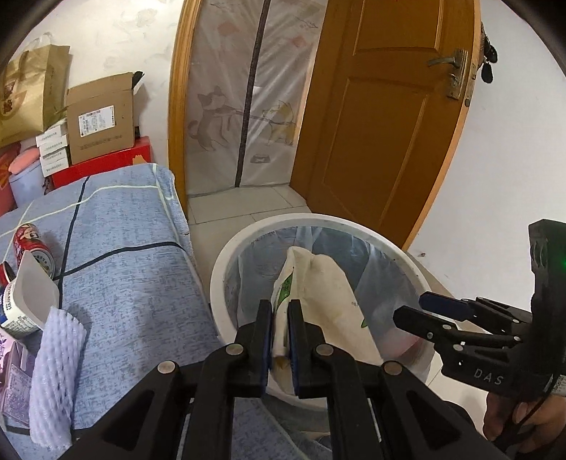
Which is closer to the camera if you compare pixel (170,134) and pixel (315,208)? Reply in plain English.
Pixel (170,134) is closer.
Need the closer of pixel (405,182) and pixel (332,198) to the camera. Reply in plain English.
It looks like pixel (405,182) is nearer.
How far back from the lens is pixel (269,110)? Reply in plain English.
Depth: 1207 millimetres.
